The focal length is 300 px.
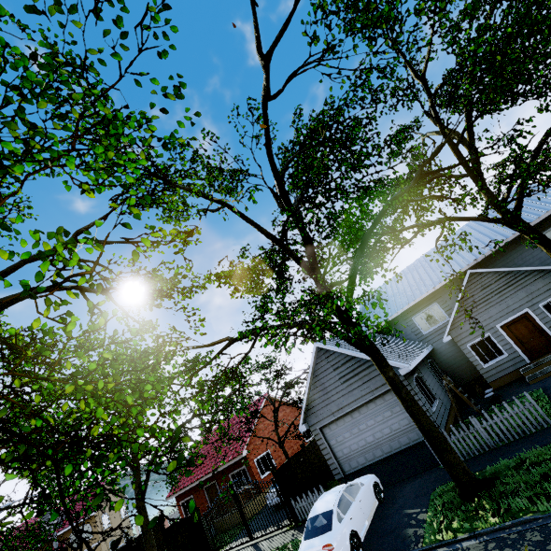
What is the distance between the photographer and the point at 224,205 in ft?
32.8

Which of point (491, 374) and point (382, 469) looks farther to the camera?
point (491, 374)

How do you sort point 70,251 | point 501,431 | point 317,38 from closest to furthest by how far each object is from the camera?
point 70,251 → point 317,38 → point 501,431

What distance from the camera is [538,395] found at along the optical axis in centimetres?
1190

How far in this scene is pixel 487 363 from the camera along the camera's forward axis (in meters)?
16.0

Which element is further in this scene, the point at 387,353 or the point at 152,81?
the point at 387,353

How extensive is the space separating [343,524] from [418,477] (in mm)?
4130

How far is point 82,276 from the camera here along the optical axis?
3177 mm

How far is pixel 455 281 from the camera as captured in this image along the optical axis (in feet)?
64.6

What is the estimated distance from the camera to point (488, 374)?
627 inches

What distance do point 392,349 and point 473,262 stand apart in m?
7.97

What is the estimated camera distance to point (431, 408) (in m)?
13.5

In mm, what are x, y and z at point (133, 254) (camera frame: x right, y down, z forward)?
(-1692, -254, 3616)

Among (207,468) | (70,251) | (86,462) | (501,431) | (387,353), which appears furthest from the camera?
(207,468)

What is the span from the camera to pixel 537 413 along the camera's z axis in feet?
34.4

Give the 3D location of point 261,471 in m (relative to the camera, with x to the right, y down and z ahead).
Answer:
(-1.07, 15.04, 23.20)

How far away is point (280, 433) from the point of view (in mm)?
26969

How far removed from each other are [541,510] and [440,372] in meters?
13.7

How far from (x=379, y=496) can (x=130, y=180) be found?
13.4 metres

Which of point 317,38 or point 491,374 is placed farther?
point 491,374

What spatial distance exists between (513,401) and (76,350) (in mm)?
17584

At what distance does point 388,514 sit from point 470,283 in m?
12.4

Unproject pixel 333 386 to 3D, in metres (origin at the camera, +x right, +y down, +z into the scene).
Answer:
(3.10, 5.81, 15.68)
